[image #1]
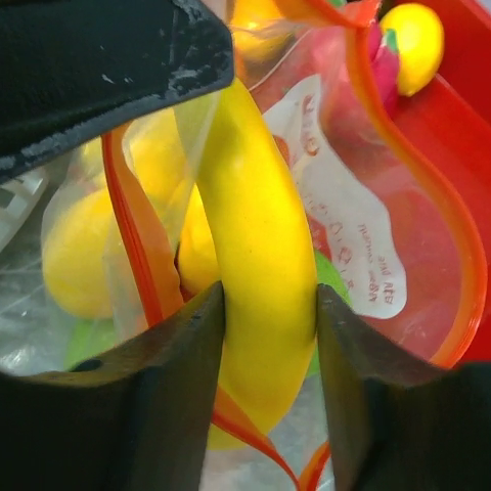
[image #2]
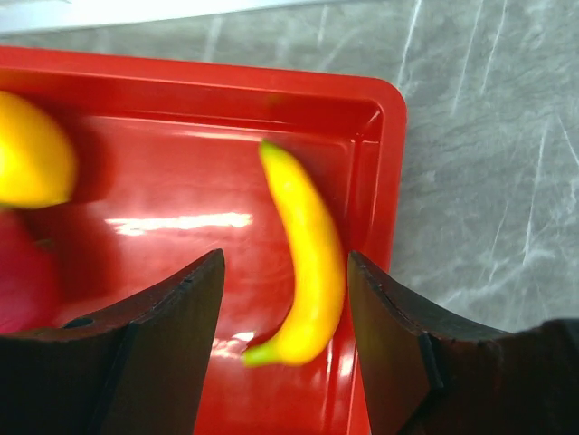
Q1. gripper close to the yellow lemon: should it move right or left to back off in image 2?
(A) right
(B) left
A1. (A)

